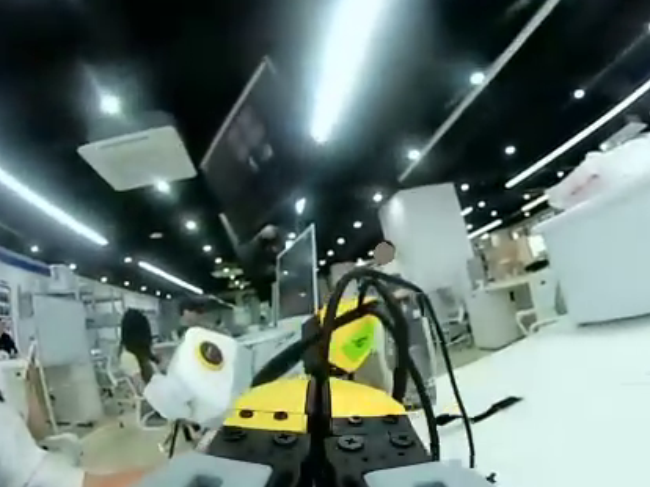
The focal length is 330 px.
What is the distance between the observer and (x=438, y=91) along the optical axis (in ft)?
10.360

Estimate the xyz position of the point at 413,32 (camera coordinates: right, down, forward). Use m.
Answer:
(0.769, -1.804, 2.362)

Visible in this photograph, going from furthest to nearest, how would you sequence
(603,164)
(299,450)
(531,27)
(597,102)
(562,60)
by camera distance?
1. (597,102)
2. (562,60)
3. (531,27)
4. (603,164)
5. (299,450)

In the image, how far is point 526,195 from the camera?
5096mm

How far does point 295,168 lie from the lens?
0.941 metres

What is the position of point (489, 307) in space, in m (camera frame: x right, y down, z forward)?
(1.951, 0.790, 3.581)

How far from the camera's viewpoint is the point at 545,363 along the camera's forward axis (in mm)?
495

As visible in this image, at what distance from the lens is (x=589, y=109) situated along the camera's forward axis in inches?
135.56

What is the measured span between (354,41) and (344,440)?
2378 millimetres

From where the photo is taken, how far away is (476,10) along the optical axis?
82.50 inches

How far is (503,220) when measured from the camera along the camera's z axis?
5.251 m

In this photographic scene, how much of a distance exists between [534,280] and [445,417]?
3.037 m

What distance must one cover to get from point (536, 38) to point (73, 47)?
4182 mm

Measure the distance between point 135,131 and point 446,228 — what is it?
4672 millimetres

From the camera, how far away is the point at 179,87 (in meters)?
2.326

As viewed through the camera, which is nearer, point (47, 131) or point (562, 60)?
point (47, 131)

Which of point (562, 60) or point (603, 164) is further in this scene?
point (562, 60)

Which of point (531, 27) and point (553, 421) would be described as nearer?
point (553, 421)

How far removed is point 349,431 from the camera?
75 mm

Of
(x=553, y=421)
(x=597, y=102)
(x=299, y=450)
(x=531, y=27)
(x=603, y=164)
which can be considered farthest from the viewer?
(x=597, y=102)

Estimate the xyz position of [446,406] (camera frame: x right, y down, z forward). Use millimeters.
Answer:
(203, 279, 487)

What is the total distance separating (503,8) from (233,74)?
243.1cm

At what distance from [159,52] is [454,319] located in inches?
189.59
